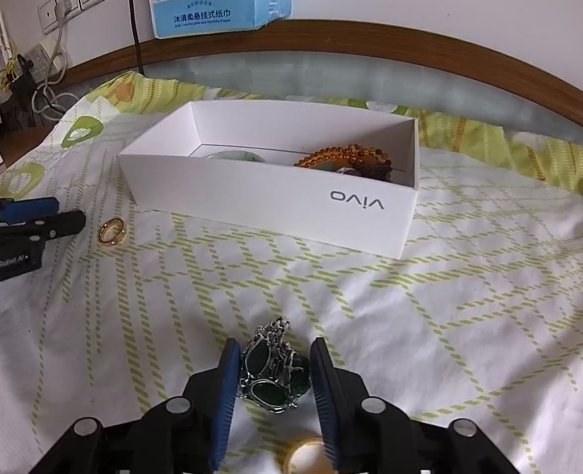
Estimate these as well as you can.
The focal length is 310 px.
Seen from the camera, point (251, 312) lies at a depth of 5.4 inches.
Point (272, 86) lies at roughly 14.4 inches from the camera.
The distance from the camera to point (500, 252) is 6.4 inches.
From the viewpoint of this photo, point (351, 228) is 6.2 inches away.
Point (140, 255) appears at a camera distance of 6.7 inches.
The vector from point (351, 228) to point (500, 252) has a length of 4.0 inches.
